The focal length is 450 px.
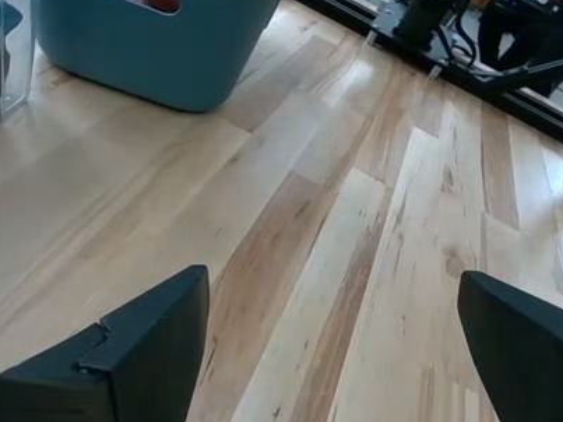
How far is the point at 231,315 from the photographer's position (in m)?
0.258

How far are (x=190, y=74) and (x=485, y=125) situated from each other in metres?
0.432

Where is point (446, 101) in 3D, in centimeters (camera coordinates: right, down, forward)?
(23.0, -15.2, 61.7)

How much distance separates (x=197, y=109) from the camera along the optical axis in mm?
385

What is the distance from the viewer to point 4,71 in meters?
0.287

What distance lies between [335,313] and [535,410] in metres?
0.210

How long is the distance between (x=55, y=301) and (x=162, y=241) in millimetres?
69

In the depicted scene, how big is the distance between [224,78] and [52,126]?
0.437ft

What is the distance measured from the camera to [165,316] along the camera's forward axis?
0.080 metres

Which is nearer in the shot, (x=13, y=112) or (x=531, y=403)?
(x=531, y=403)

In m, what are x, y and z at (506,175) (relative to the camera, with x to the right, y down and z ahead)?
(0.266, -0.042, 0.518)

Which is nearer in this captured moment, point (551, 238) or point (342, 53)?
point (551, 238)

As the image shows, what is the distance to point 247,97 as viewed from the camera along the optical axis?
0.439m

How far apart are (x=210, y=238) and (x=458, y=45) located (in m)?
0.602

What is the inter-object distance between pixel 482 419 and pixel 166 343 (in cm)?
25.3

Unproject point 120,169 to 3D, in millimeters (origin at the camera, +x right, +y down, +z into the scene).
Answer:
(-108, -28, 311)

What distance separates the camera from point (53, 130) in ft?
1.037

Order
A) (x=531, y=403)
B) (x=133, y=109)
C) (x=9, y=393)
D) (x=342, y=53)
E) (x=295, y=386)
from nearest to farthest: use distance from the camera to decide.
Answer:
(x=9, y=393) < (x=531, y=403) < (x=295, y=386) < (x=133, y=109) < (x=342, y=53)

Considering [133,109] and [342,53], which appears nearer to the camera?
[133,109]

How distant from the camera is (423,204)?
0.409 metres

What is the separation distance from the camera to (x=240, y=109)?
0.418m

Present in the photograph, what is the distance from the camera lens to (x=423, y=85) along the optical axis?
2.067ft

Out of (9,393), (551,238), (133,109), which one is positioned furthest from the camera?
(551,238)
